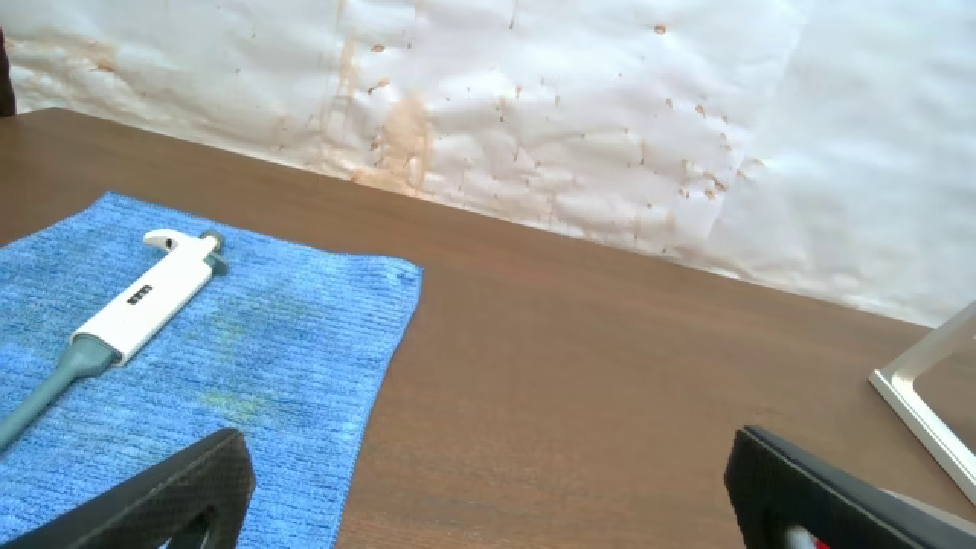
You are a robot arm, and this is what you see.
(1) Does the TCP fall short of the pipette @ <145, 298> after 9 cm along its heading? True or false?
Solution: true
(2) What's the along-axis gap between the gripper tips and the cloth @ <290, 366>? Tell me briefly.
Solution: Still 19.0 cm.
(3) How far left or right of the fingertips is the cloth @ <290, 366>? Tell me briefly.
Solution: 13.8 cm left, roughly.
(4) Sideways move to line up with the pipette @ <145, 298>, please. Tell me briefly.
Solution: Just about 23.3 cm left.
